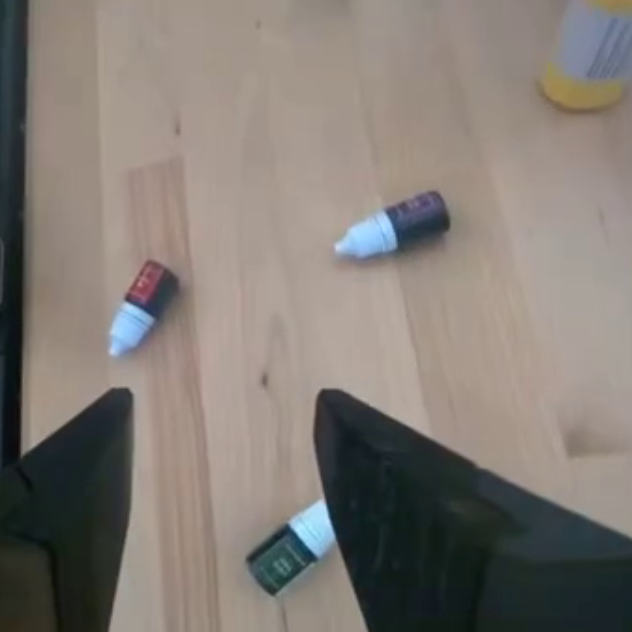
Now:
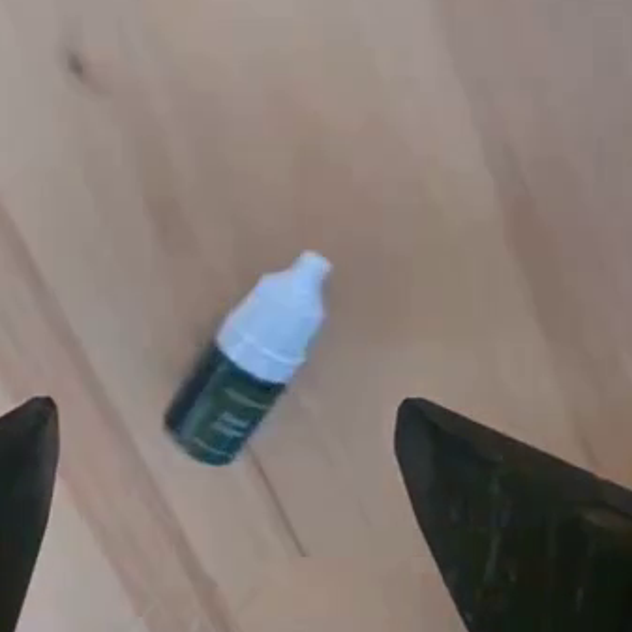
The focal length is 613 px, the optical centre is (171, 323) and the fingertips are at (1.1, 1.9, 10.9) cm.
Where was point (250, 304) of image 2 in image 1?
[311, 508]
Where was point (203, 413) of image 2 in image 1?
[271, 555]
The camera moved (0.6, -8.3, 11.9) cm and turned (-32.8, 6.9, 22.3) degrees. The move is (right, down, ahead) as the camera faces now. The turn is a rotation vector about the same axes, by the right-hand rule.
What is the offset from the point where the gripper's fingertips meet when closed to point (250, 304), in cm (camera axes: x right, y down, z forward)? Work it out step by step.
In image 1: (311, 508)
Lens distortion: small
With the camera's turn undone = (311, 508) rotated by (32.8, -6.9, -22.3) degrees = (226, 102)
Disparity in y = 102 - 304 = -202 px
Pixels from centre = 102 - 323 = -221 px
Depth = (focal length × move down - pixels from centre × move ahead) / disparity = (613 × (-8.3) - (-221) × 11.9) / (-202) = (-5087.9 - (-2629.9)) / (-202) = -2458 / (-202) = 12.2 cm
Right of the camera = (x - centre x) × depth / focal length = (250 - 171) × 12.2 / 613 = 1.6 cm
Down from the camera = (y - centre y) × depth / focal length = (304 - 323) × 12.2 / 613 = -0.4 cm
Offset = (right, down, depth) - fingertips = (1.6, -0.4, 12.2) - (1.1, 1.9, 10.9) = (0.5, -2.3, 1.3) cm
Between the fingers? no
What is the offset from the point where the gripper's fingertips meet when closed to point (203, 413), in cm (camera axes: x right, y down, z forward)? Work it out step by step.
In image 1: (271, 555)
Lens distortion: small
With the camera's turn undone = (271, 555) rotated by (32.8, -6.9, -22.3) degrees = (204, 161)
Disparity in y = 161 - 413 = -252 px
Pixels from centre = 161 - 323 = -162 px
Depth = (focal length × move down - pixels from centre × move ahead) / disparity = (613 × (-8.3) - (-162) × 11.9) / (-252) = (-5087.9 - (-1927.8)) / (-252) = -3160.1 / (-252) = 12.5 cm
Right of the camera = (x - centre x) × depth / focal length = (203 - 171) × 12.5 / 613 = 0.7 cm
Down from the camera = (y - centre y) × depth / focal length = (413 - 323) × 12.5 / 613 = 1.8 cm
Offset = (right, down, depth) - fingertips = (0.7, 1.8, 12.5) - (1.1, 1.9, 10.9) = (-0.4, -0.1, 1.6) cm
Between the fingers? maybe
